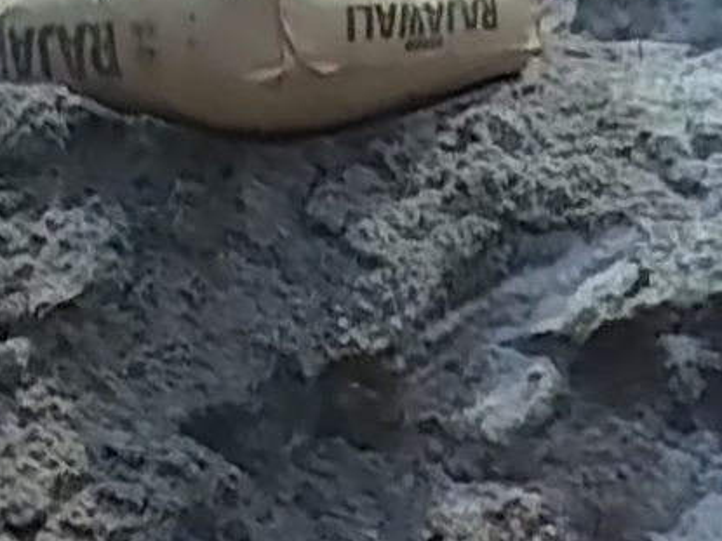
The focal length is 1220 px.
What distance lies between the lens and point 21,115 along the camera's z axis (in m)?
1.031

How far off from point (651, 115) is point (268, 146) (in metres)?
0.349

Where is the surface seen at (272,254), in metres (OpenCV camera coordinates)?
(-0.073, -0.013, 0.997)

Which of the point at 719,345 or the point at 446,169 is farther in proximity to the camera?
the point at 446,169

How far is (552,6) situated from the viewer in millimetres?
1677

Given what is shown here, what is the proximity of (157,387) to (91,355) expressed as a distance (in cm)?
5.7

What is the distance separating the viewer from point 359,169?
103.9cm

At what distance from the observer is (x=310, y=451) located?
3.227 feet

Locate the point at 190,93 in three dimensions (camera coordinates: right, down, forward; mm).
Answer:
(-146, -152, 1037)

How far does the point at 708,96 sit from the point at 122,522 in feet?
2.116

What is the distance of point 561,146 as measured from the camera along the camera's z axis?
1064 millimetres

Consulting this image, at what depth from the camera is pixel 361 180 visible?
103.5 cm

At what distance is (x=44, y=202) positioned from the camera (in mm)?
1002

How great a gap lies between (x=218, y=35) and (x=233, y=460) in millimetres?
340

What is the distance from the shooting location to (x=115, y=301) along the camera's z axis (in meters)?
0.966

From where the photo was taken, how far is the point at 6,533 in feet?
2.831

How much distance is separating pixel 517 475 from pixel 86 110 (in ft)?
1.535

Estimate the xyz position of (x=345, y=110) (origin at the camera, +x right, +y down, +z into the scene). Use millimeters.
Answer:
(-13, -136, 1034)

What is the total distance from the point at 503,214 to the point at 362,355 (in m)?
0.171
